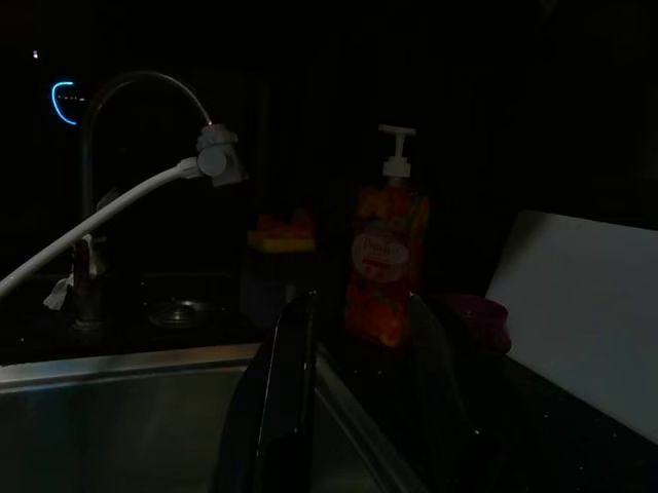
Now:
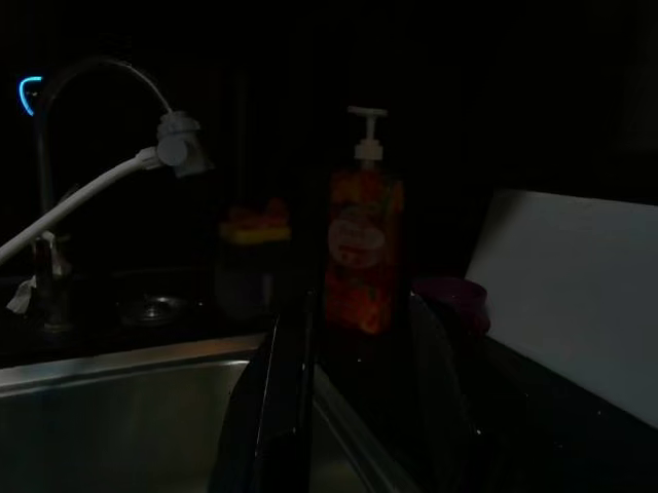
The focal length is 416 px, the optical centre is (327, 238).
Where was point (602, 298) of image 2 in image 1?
[626, 324]
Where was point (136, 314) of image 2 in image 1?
[162, 317]
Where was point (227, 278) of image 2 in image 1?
[252, 286]
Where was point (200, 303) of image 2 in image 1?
[224, 309]
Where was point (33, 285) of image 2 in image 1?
[70, 283]
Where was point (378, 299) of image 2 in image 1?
[400, 313]
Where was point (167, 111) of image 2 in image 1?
[207, 123]
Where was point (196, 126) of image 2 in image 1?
[235, 139]
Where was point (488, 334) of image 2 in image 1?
[508, 354]
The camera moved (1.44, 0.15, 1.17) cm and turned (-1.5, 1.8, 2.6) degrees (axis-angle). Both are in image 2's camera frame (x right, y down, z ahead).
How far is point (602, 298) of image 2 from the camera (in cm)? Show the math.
In image 1: (626, 324)
Lens distortion: small
Corrected for the turn = (626, 324) rotated by (1.5, -1.8, -2.6) degrees = (609, 298)
Parallax in x = 609 - 602 = 7 px, too small to triangulate
Depth by eye ≈ 44.0 cm
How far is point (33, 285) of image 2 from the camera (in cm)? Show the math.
In image 1: (70, 283)
Lens distortion: small
Corrected for the turn = (70, 283) rotated by (1.5, -1.8, -2.6) degrees = (54, 285)
Parallax in x = 54 - 33 = 21 px
Pixels from centre = 54 - 327 = -273 px
Depth = (focal length · move right - pixels from centre · move ahead) / parallax = (416 · 1.44 - (-273) · 1.17) / 21 = (599.04 - (-319.41)) / 21 = 918.45 / 21 = 43.7 cm
